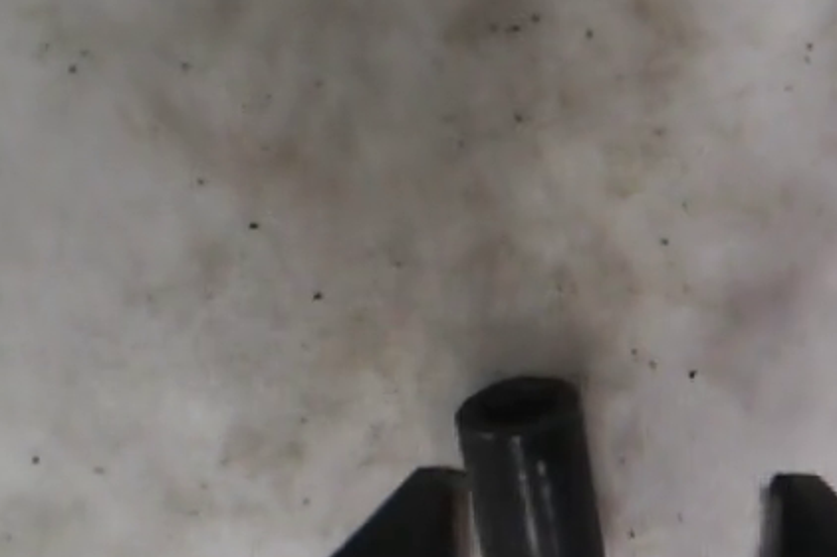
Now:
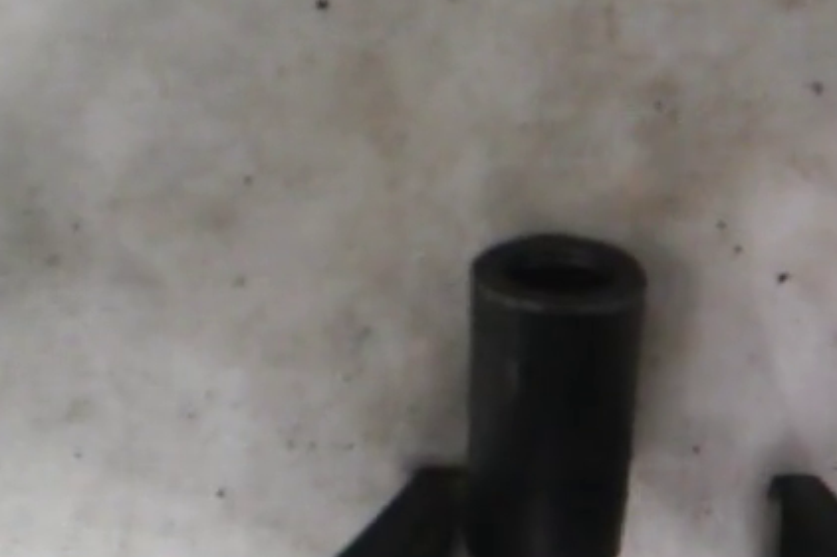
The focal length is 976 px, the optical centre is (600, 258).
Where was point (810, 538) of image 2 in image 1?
on the gripper
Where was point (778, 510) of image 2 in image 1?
on the gripper
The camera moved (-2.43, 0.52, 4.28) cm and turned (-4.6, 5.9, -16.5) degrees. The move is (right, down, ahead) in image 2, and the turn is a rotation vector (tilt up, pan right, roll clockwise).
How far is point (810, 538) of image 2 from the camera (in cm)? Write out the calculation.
In image 1: it moves with the camera, so can't triangulate
Depth by eye ≈ 9.5 cm
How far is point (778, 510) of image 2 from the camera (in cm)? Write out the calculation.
In image 1: it moves with the camera, so can't triangulate
Depth by eye ≈ 10.7 cm
